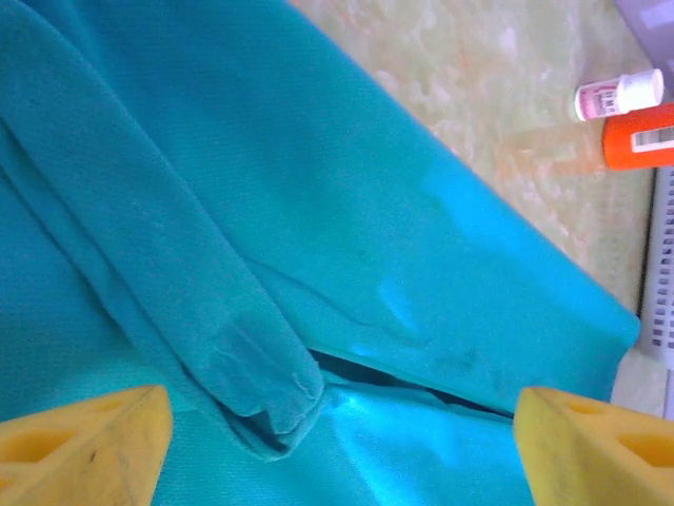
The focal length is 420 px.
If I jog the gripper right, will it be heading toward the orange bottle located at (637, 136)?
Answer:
yes
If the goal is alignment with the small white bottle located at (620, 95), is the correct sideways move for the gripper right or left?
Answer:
right
